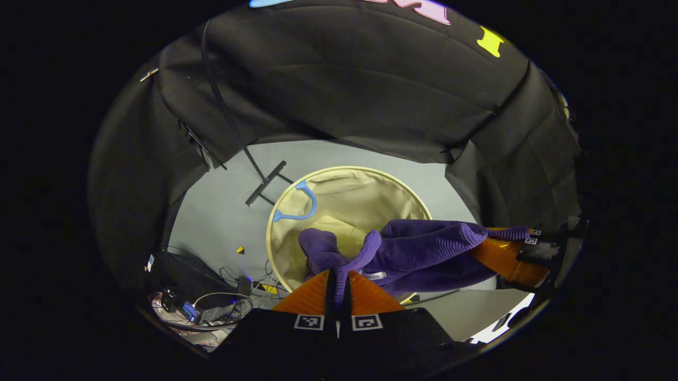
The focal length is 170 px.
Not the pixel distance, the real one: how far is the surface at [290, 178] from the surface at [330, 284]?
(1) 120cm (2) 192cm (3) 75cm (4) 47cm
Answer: 3
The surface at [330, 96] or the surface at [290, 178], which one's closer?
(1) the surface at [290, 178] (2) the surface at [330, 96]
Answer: 2
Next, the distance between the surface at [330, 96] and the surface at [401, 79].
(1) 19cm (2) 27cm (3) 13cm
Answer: 2
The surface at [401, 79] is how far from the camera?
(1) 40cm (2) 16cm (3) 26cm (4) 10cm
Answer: 1
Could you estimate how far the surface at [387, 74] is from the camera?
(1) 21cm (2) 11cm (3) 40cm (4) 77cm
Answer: 3
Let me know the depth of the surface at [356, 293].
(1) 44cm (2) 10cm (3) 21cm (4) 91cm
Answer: 2
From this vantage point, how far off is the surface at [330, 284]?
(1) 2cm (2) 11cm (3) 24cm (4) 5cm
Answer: 2
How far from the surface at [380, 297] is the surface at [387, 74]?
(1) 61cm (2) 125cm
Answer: 1
